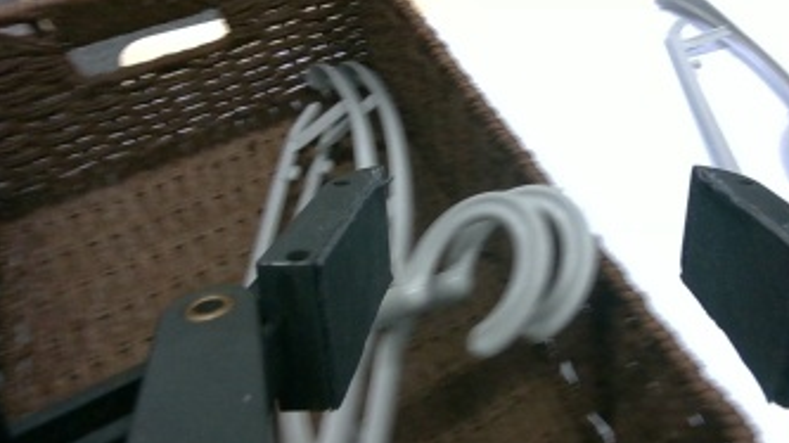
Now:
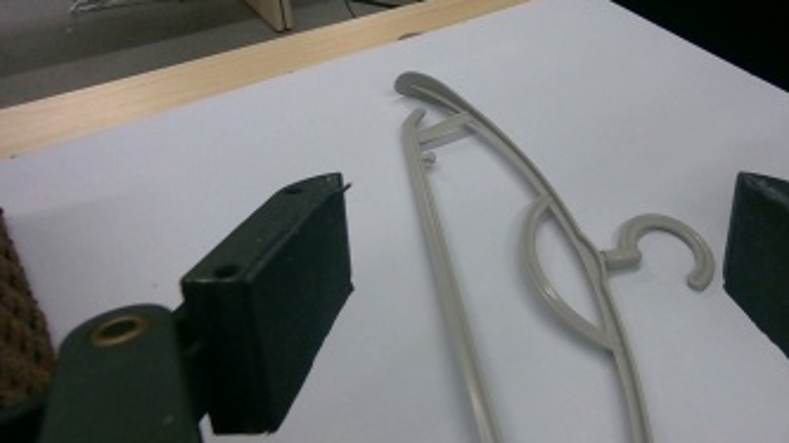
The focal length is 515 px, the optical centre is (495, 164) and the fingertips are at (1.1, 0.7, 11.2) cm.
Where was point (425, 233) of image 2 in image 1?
[702, 125]
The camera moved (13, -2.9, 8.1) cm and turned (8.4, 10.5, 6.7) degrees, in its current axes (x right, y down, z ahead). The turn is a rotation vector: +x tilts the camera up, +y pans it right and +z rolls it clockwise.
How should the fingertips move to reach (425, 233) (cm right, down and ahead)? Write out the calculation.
In image 1: (702, 125)
Lens distortion: small
With the camera's turn undone = (702, 125) rotated by (-8.4, -10.5, -6.7) degrees = (597, 183)
Parallax in x = 597 − 425 = 172 px
Pixels from centre = 597 − 495 = 102 px
Depth = (focal length × move right − pixels from centre × move ahead) ÷ parallax = (515 × 13 − 102 × 8.1) ÷ 172 = (6695 − 826.2) ÷ 172 = 5868.8 ÷ 172 = 34.1 cm
Right of the camera = (x − centre x) × depth ÷ focal length = (425 − 495) × 34.1 ÷ 515 = -4.6 cm
Down from the camera = (y − centre y) × depth ÷ focal length = (233 − 164) × 34.1 ÷ 515 = 4.6 cm
Offset = (right, down, depth) − fingertips = (-4.6, 4.6, 34.1) − (1.1, 0.7, 11.2) = (-5.7, 3.9, 22.9) cm
Would closing now pinch that exact spot? no
